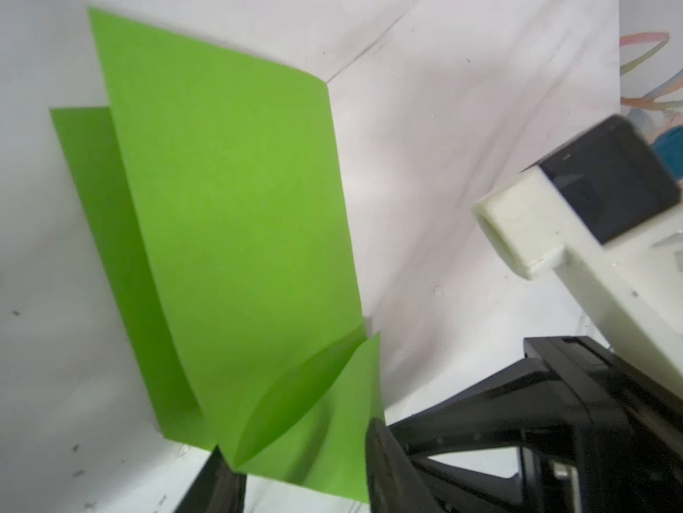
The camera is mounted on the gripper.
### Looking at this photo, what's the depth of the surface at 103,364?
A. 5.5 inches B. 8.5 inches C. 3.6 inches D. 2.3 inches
C.

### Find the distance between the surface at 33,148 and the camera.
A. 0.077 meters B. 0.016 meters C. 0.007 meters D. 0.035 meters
A.

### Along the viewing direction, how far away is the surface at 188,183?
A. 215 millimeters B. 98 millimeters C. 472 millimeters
B.

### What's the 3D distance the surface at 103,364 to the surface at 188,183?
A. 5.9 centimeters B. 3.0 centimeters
A.

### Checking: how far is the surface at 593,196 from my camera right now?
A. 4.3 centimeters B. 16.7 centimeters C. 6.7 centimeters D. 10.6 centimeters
D.

